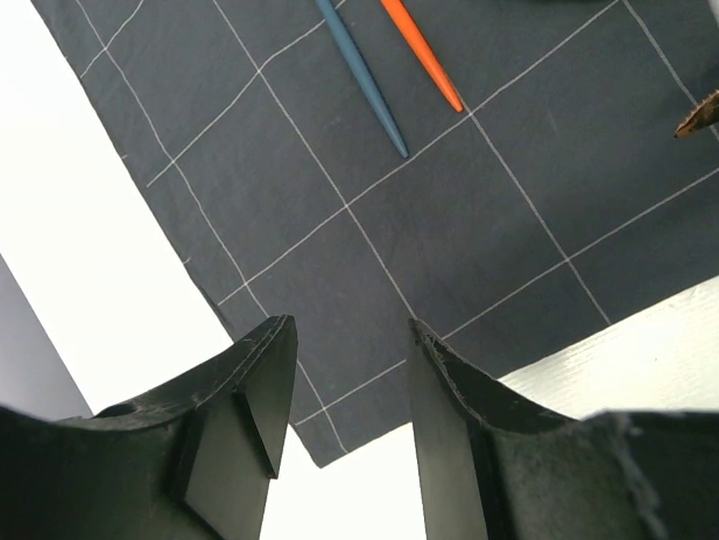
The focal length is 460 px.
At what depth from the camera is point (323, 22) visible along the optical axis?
26.6 centimetres

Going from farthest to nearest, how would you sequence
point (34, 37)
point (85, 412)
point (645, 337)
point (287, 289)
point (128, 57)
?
point (85, 412), point (34, 37), point (128, 57), point (287, 289), point (645, 337)

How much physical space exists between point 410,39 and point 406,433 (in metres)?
0.229

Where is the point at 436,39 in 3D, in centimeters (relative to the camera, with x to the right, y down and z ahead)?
(4.2, -12.6, 24.8)

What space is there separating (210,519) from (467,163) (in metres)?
0.220

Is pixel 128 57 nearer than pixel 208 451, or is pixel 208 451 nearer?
pixel 208 451

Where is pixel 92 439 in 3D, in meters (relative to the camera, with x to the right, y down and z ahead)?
(-0.026, 0.016, 0.043)

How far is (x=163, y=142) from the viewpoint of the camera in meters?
0.312

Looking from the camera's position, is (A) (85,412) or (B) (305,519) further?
(A) (85,412)

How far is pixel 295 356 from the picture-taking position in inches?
5.64

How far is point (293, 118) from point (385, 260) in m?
0.103

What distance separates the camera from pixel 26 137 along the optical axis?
35.7 cm

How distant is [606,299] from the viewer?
9.29 inches

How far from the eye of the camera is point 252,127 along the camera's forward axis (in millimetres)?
287

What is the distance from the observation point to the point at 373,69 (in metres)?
0.262

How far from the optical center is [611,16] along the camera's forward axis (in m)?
0.221

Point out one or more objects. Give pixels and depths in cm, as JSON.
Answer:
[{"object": "cloth", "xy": [474, 224], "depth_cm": 25.3}]

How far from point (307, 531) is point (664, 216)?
0.294 metres
